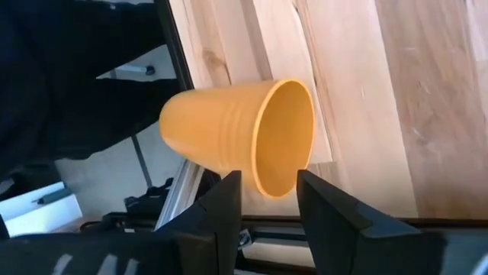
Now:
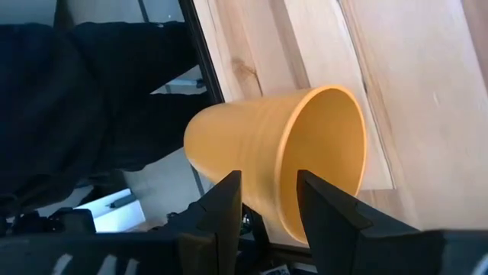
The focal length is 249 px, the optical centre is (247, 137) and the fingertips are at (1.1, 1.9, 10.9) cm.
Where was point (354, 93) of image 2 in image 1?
[308, 86]
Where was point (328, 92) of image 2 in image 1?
[288, 84]
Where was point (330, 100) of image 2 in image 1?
[290, 91]
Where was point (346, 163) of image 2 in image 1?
[300, 144]
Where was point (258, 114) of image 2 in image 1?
[231, 102]
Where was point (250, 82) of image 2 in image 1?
[220, 72]
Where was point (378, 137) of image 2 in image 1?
[323, 122]
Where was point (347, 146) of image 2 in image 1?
[301, 127]
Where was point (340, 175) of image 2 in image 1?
[296, 154]
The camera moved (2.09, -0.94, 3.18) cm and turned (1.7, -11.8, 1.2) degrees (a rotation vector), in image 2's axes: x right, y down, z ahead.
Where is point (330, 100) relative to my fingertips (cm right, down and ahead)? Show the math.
Match in image 1: (290, 91)
Lens distortion: small
With the camera's turn undone = (290, 91) rotated by (-1.7, 11.8, -1.2) degrees = (344, 95)
Disparity in x = 344 - 330 = 14 px
Pixels from centre = 344 - 247 = 97 px
Depth = (focal length * move right - pixels from centre * move ahead) / disparity = (249 * 2.09 - 97 * 3.18) / 14 = (520.41 - 308.46) / 14 = 211.95 / 14 = 15.1 cm
Right of the camera = (x - centre x) * depth / focal length = (330 - 247) * 15.1 / 249 = 5.0 cm
Down from the camera = (y - centre y) * depth / focal length = (100 - 137) * 15.1 / 249 = -2.2 cm
Offset = (right, down, depth) - fingertips = (5.0, -2.2, 15.1) - (1.1, 1.9, 10.9) = (3.9, -4.1, 4.2) cm
Would closing now pinch that exact spot? no
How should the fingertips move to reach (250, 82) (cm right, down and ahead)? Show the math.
Match in image 1: (220, 72)
Lens distortion: small
With the camera's turn undone = (220, 72) rotated by (-1.7, 11.8, -1.2) degrees = (270, 80)
Disparity in x = 270 - 250 = 20 px
Pixels from centre = 270 - 247 = 23 px
Depth = (focal length * move right - pixels from centre * move ahead) / disparity = (249 * 2.09 - 23 * 3.18) / 20 = (520.41 - 73.14) / 20 = 447.27 / 20 = 22.4 cm
Right of the camera = (x - centre x) * depth / focal length = (250 - 247) * 22.4 / 249 = 0.3 cm
Down from the camera = (y - centre y) * depth / focal length = (82 - 137) * 22.4 / 249 = -4.9 cm
Offset = (right, down, depth) - fingertips = (0.3, -4.9, 22.4) - (1.1, 1.9, 10.9) = (-0.8, -6.8, 11.5) cm
Would closing now pinch that exact spot? no
